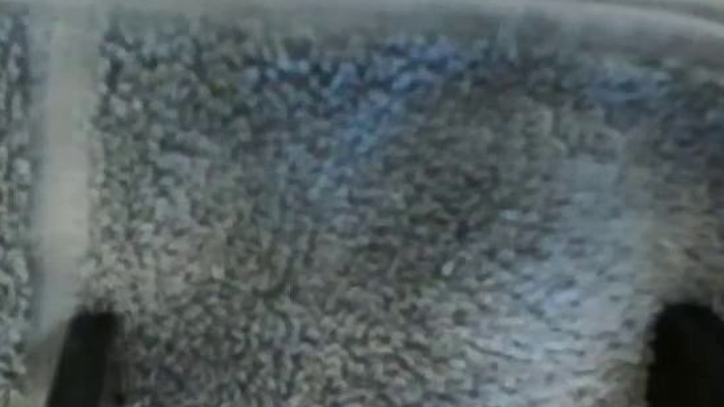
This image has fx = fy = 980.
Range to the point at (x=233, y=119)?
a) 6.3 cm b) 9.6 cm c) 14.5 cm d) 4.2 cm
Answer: c
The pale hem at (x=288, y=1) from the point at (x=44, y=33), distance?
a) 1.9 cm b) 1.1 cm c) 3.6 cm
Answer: c
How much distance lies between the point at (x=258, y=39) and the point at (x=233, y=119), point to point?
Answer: 1.3 cm
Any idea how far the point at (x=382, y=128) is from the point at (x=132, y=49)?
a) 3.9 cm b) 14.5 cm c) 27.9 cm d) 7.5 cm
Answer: a
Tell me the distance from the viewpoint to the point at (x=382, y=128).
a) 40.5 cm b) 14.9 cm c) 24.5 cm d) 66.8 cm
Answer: b
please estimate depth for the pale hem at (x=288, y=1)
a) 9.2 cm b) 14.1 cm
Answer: b
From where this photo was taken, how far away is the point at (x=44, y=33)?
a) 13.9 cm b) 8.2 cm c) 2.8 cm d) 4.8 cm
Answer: a
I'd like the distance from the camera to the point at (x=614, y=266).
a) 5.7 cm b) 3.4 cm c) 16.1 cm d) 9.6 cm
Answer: c
